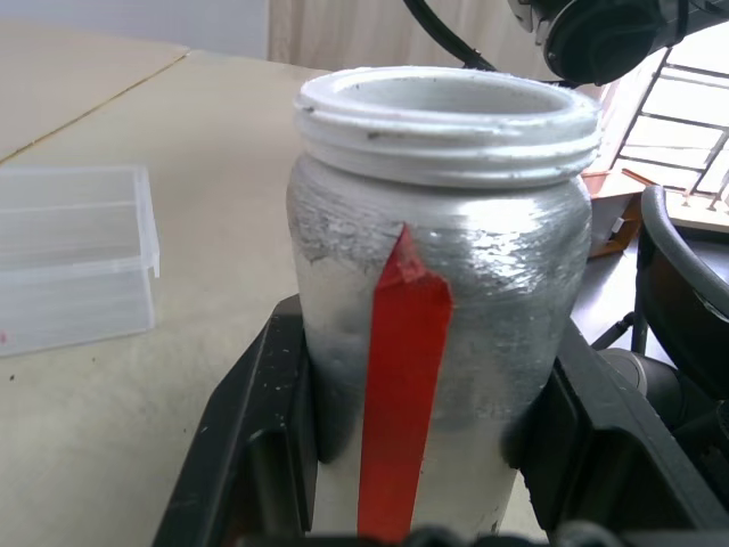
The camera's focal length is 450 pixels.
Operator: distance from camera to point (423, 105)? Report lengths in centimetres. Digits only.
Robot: 7.7
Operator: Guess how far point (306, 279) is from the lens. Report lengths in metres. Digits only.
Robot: 0.064
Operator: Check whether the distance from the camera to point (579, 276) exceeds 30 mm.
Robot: yes
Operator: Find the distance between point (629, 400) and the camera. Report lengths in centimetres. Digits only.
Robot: 6.3
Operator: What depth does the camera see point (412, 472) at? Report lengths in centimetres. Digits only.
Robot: 6.6
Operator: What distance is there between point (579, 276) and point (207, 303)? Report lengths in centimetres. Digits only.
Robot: 16.7
